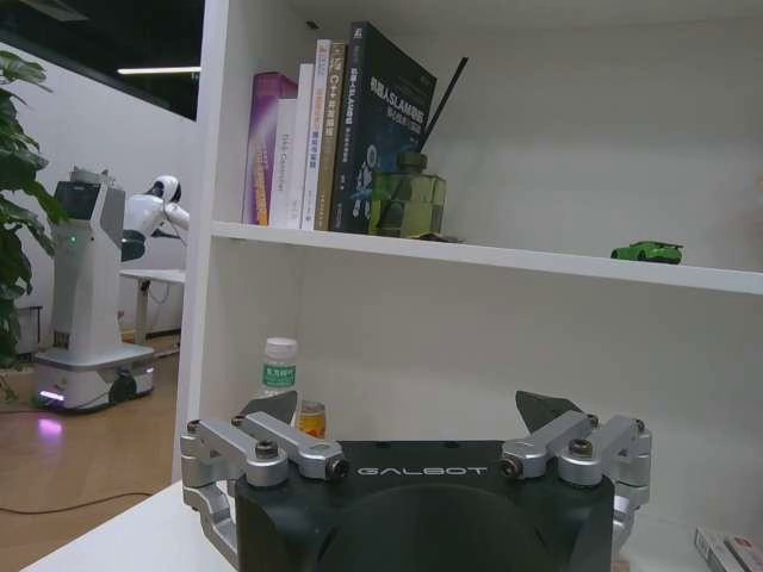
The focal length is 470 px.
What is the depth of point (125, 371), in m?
2.805
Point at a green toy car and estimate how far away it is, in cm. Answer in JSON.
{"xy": [647, 253], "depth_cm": 47.4}
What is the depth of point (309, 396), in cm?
82.7
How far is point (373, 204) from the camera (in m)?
0.630
